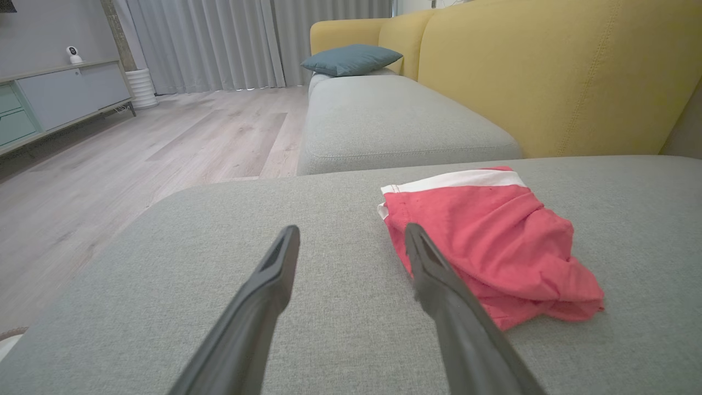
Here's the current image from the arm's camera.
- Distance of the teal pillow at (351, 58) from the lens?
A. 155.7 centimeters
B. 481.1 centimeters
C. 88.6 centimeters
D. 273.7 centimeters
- A.
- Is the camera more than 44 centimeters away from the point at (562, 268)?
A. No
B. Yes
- A.
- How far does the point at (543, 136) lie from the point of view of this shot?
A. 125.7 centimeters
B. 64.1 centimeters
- B.
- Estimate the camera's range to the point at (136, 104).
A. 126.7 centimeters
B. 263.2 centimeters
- B.
